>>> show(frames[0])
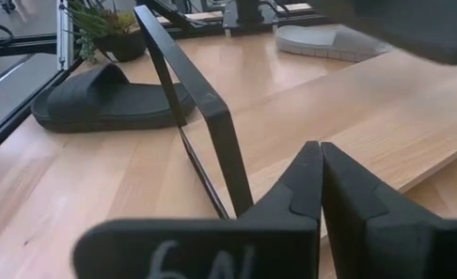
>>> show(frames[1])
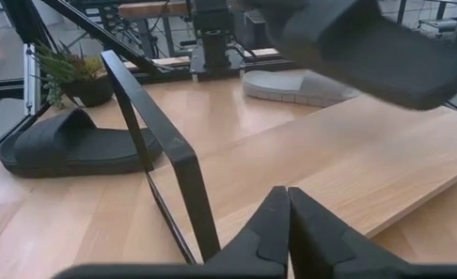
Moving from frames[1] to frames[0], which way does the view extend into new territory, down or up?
Down
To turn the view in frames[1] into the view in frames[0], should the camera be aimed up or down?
Down
